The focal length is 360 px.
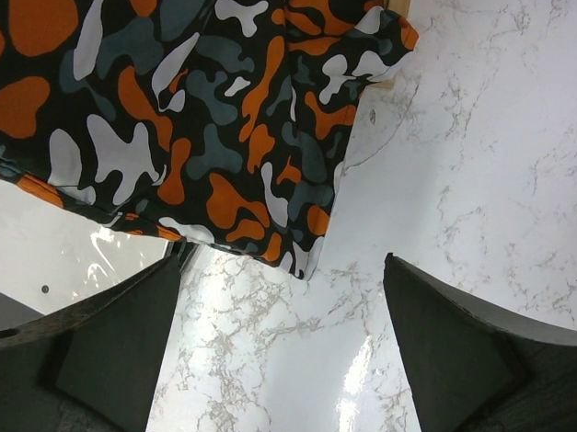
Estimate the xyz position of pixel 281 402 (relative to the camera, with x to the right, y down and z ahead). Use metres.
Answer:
(-0.007, 0.175, 0.336)

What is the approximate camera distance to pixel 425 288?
0.350ft

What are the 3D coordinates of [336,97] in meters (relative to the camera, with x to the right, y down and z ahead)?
(0.043, -0.107, 0.326)

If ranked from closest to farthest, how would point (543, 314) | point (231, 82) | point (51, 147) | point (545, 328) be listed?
point (545, 328), point (51, 147), point (231, 82), point (543, 314)

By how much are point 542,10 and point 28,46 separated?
1.219 feet

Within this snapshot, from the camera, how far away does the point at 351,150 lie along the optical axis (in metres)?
0.330

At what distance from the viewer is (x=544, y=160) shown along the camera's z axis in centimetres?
29.8

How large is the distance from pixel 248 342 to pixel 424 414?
0.256 metres

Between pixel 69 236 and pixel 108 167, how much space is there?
9.22 inches

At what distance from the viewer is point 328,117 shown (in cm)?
33.1

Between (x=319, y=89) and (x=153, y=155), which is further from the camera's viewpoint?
(x=319, y=89)

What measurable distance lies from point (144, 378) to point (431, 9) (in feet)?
1.177

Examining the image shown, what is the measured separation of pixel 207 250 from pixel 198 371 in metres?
0.121

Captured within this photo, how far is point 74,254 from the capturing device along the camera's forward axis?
1.125ft

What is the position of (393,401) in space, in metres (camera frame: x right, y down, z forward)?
(0.093, 0.164, 0.316)

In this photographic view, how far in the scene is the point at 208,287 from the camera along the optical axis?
35.4cm

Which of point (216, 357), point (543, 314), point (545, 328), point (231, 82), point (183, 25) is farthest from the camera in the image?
point (216, 357)

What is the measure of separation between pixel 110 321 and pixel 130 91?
0.135 meters

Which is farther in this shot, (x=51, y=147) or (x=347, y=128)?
(x=347, y=128)

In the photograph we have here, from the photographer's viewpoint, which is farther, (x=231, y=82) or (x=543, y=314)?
(x=543, y=314)

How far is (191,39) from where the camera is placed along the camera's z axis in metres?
0.205

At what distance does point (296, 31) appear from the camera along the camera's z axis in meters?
0.288

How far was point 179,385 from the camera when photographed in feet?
1.171
